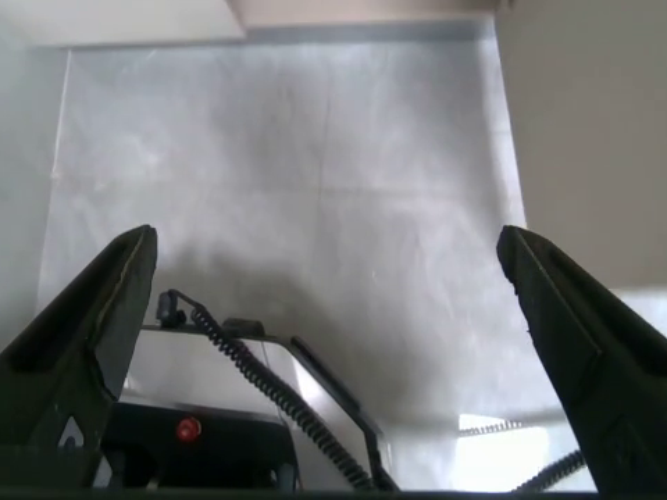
From the camera, how far is pixel [445, 225]?
75.5cm

how far away is pixel [341, 310] from the camera in this shot
77.1cm

Which lies at the greater depth: pixel [259, 434] or pixel [278, 102]?
pixel [278, 102]

Report the depth value at pixel [374, 292].
76.5cm

How far is pixel [496, 407] from pixel [259, 434]?
39.8cm

Please tell me the depth of pixel [537, 442] as seen from the camera.
72.3cm

